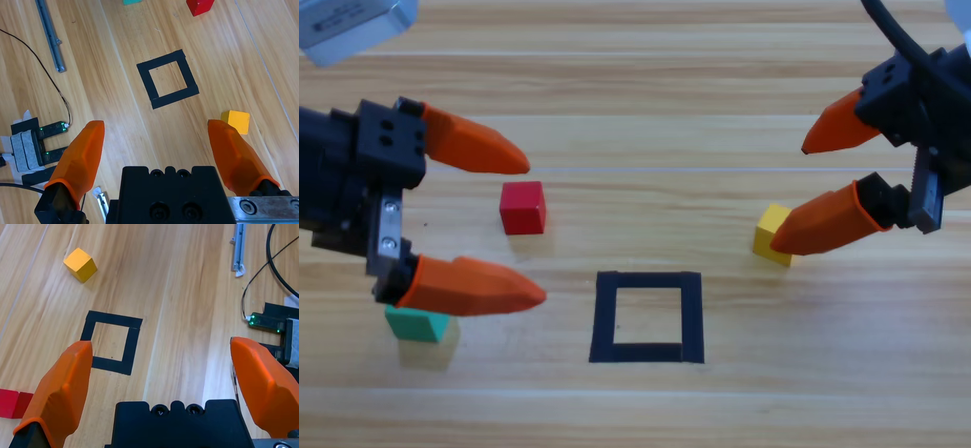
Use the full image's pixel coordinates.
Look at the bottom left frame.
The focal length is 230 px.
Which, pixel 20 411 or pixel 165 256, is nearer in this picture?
pixel 20 411

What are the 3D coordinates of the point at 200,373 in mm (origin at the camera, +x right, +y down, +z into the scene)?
(81, 60, 374)

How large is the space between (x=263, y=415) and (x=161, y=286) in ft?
1.155

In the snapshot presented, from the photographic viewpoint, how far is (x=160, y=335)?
0.401 metres

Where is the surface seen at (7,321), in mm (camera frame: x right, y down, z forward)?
(-269, -28, 438)

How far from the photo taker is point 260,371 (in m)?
0.106

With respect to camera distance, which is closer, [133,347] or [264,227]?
[133,347]

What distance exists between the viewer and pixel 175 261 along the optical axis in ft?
1.463

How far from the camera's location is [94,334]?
1.354 ft

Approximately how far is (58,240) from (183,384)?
39.2 centimetres

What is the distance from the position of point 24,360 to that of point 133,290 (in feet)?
0.759

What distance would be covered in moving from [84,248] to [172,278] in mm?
196

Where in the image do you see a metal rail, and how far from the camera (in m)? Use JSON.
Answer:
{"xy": [240, 231], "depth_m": 0.442}

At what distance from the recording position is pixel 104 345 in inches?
15.93

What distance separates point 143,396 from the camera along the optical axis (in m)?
0.371

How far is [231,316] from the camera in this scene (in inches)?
15.72

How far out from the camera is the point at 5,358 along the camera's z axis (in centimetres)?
41.4

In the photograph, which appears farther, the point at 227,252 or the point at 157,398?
the point at 227,252
